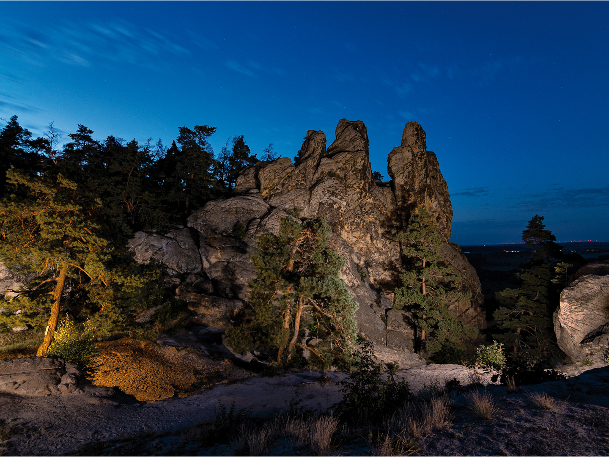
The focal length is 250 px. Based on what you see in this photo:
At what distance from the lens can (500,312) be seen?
1014 inches

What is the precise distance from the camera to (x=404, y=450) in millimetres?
5155

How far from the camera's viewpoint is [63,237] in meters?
11.9

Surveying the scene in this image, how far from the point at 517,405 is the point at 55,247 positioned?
18007mm

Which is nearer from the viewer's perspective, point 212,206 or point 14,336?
point 14,336

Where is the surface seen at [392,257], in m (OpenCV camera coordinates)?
(12.93, 4.29, 37.01)

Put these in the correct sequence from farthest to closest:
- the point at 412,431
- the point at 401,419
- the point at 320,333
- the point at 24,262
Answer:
the point at 320,333
the point at 24,262
the point at 401,419
the point at 412,431

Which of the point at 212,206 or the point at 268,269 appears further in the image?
the point at 212,206

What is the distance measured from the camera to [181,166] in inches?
1305

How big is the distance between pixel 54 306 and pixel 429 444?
16.1 m

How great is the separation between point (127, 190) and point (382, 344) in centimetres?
3193

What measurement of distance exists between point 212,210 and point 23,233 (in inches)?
794

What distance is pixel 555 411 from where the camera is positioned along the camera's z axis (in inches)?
233

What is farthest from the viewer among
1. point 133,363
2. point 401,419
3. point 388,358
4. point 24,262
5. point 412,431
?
point 388,358

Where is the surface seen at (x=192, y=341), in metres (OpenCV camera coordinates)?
(-7.74, 7.83, 17.42)

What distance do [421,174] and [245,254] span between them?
104ft

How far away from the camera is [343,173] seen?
38452mm

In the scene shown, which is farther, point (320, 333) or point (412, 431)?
point (320, 333)

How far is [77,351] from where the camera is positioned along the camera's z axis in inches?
498

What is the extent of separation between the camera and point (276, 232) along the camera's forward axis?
30224 millimetres

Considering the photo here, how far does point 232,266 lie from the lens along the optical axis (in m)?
25.9

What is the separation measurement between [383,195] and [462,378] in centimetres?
2987

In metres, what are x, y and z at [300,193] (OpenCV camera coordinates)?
(-0.61, -5.12, 36.28)
